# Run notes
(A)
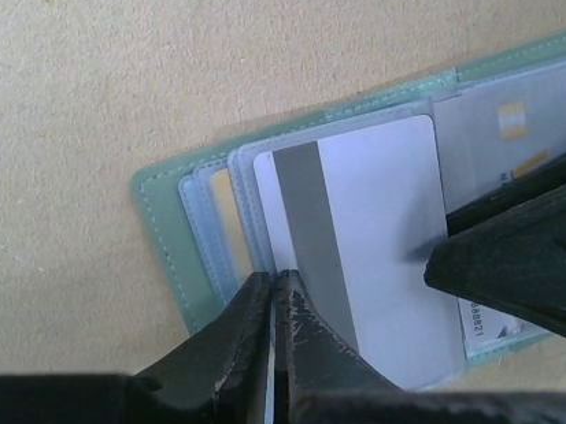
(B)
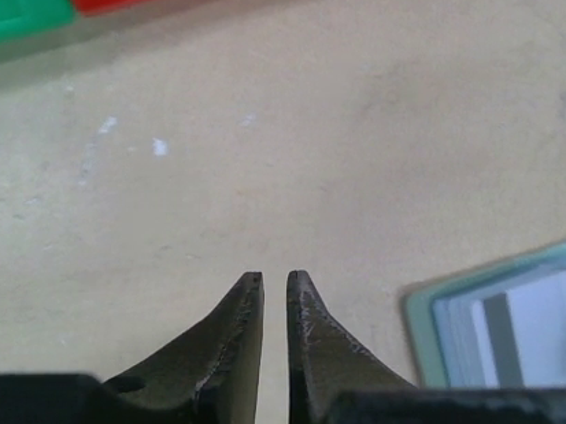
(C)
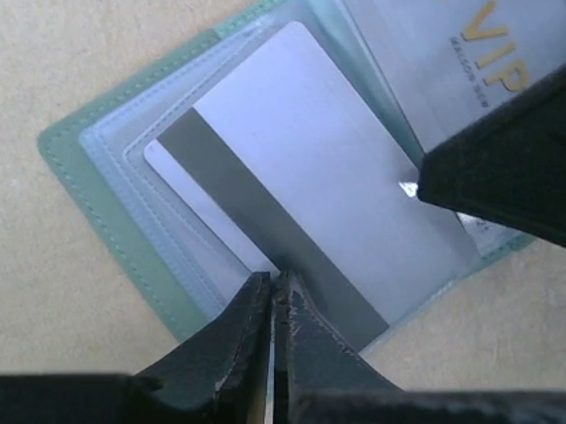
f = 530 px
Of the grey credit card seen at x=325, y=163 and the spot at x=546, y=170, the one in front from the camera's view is the spot at x=546, y=170.
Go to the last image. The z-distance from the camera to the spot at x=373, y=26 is fifteen centimetres.
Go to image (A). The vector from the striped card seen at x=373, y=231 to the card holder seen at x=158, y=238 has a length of six centimetres.
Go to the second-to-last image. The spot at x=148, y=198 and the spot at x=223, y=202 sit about three centimetres from each other.
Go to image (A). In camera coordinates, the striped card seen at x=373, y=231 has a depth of sixteen centimetres.
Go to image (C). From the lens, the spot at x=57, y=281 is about sixteen centimetres away.
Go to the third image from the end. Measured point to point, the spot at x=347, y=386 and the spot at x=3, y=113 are thirteen centimetres apart.
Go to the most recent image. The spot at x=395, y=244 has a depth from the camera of sixteen centimetres.
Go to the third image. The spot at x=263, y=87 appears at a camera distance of fifteen centimetres.
